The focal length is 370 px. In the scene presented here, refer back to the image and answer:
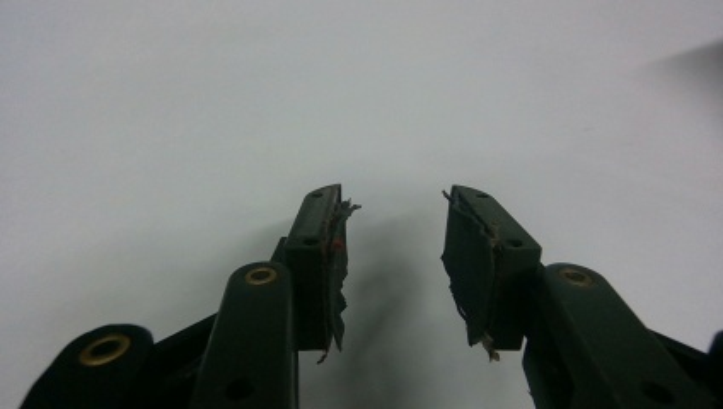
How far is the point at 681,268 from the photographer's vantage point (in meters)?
0.128

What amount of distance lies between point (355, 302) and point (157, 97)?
12.7cm

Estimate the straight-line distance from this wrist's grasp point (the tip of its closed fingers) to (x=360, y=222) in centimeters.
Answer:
2.3

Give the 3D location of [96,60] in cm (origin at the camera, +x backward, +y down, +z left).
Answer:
(-17.6, -6.9, 12.8)

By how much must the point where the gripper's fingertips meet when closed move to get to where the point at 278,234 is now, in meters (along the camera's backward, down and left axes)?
(-0.017, 0.003, 0.039)

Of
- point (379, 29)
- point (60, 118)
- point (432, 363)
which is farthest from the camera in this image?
point (379, 29)

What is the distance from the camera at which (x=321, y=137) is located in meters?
0.154

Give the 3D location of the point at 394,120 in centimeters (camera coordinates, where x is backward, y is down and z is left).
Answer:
(-16.0, -3.7, -1.4)

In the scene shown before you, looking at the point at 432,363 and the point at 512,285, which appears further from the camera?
the point at 432,363

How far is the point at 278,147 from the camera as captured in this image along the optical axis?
0.495 ft

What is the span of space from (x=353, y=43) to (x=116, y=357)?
0.562 ft

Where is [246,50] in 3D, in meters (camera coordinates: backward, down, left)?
(-0.182, -0.077, 0.057)

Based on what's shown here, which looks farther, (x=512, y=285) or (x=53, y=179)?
(x=53, y=179)

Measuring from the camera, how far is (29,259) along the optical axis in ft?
0.403

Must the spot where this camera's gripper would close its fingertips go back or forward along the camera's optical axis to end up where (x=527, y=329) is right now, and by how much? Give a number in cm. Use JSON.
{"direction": "back", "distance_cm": 3.9}

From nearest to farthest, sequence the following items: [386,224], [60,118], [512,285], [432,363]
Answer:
[512,285], [432,363], [386,224], [60,118]

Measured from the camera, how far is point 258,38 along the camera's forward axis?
0.188 meters

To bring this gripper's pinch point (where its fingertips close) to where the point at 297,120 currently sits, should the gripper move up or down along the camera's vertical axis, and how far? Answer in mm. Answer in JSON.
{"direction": "up", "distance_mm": 44}

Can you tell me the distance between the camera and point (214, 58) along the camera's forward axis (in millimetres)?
179

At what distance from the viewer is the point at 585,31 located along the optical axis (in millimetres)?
197

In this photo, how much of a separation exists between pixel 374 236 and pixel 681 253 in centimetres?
11.0

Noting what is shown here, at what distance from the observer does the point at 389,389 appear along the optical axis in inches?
4.17

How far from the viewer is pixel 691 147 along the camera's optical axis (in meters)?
0.156

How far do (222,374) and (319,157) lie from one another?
10.7 centimetres

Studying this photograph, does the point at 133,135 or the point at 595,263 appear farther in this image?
the point at 133,135

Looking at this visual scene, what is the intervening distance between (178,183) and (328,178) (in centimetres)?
5.7
